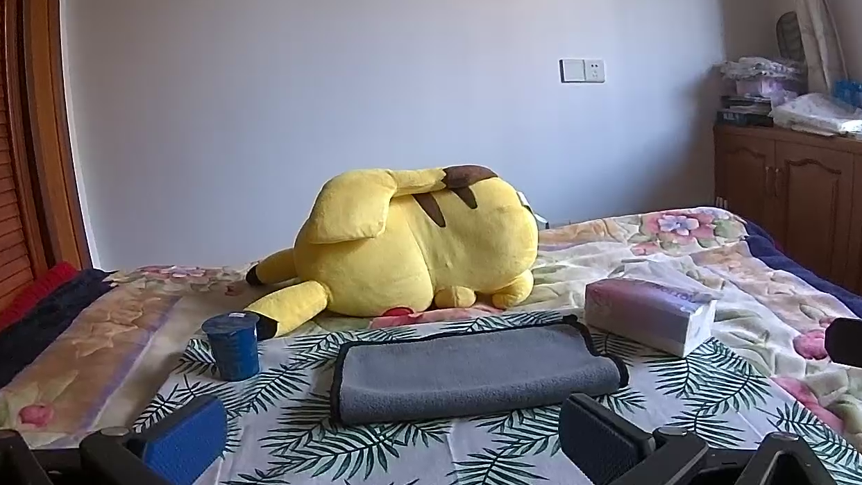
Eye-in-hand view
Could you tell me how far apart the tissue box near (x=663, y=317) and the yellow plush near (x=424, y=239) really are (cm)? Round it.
approx 38 centimetres
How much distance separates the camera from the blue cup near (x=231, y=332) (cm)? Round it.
The blue cup near (x=231, y=332) sits about 56 centimetres away.
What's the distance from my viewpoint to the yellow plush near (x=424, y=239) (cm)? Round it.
About 79 centimetres from the camera.
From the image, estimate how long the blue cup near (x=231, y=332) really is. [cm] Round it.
Best guess, 8 centimetres.
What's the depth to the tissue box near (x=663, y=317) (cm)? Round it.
Close to 55 centimetres.
